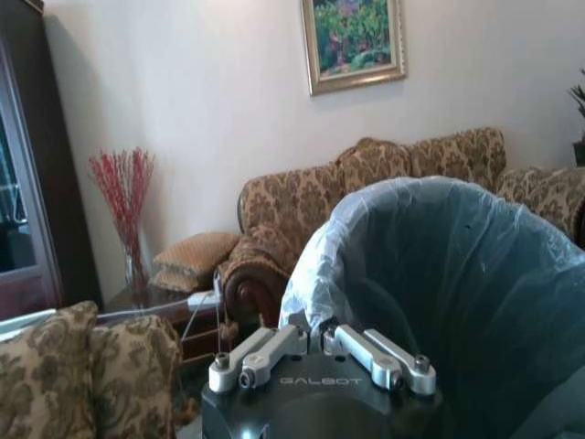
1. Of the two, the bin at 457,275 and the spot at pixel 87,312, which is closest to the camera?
That's the bin at 457,275.
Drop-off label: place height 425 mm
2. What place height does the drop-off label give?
425 mm
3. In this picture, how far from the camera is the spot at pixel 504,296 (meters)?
Looks like 0.26m.
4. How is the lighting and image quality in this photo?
The light is soft and rather dim, and the image is a little grainy and soft in detail.
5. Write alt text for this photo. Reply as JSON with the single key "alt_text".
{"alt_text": "A robot gripper in front of a bin lined with a clear plastic bag, in a living room with a patterned sofa and a framed painting"}
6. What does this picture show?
A robot gripper is held near a large bin with a plastic liner in a living room furnished with an ornate patterned sofa, cushions, a vase of red stems and a framed painting.
